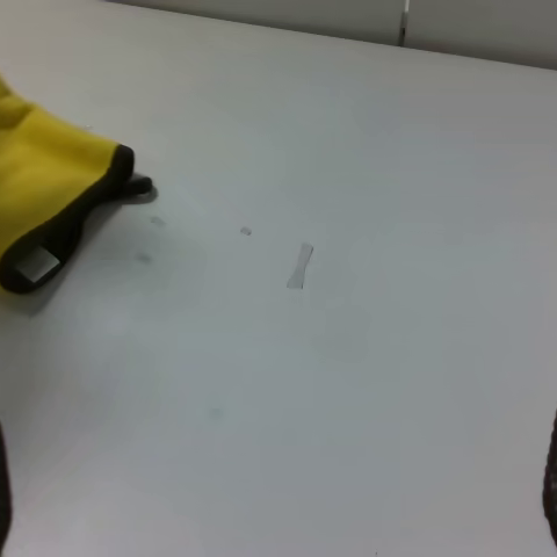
How far forward must the end effector still travel before its fingertips draw even with the white label at 34,266? Roughly is fine.
13 inches
Does the white label at 34,266 lie left or right of the jaws?
left
